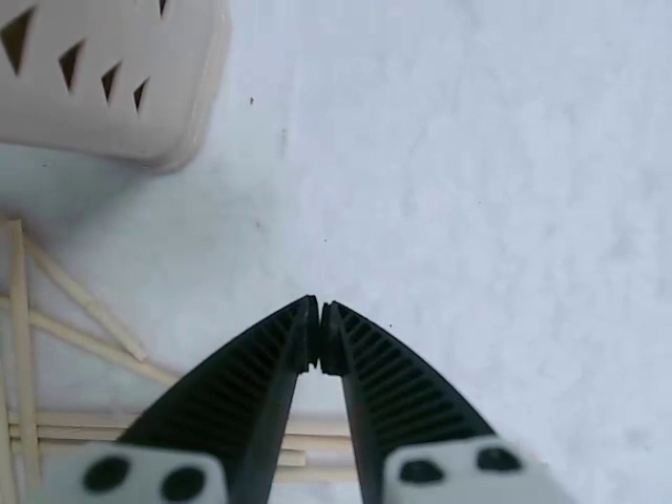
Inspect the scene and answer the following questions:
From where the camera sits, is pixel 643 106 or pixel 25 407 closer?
pixel 643 106

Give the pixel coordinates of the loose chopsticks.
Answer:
(63,324)

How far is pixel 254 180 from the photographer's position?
0.180 meters

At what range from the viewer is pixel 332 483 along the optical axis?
193 millimetres

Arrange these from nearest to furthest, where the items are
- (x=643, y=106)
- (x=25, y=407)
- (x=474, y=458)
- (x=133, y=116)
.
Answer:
(x=474, y=458) → (x=133, y=116) → (x=643, y=106) → (x=25, y=407)

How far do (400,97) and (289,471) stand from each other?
0.153 m

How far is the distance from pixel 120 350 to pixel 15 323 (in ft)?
0.148

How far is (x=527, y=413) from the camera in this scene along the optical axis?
183 mm

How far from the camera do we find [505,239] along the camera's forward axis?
176 millimetres

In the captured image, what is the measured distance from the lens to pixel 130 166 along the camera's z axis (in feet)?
0.599

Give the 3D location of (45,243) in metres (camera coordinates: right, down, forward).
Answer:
(-0.120, -0.004, 0.189)

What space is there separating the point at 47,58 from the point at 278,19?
0.323ft

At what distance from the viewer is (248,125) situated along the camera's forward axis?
178mm

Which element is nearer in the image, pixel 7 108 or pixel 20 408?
pixel 7 108

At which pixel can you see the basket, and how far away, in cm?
(116, 85), 11.9 cm

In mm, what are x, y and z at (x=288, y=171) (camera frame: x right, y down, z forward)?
(-22, -31, 179)

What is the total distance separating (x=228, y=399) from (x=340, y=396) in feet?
0.325

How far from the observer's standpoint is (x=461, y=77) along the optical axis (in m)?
0.171

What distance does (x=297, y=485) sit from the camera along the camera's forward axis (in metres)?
0.194
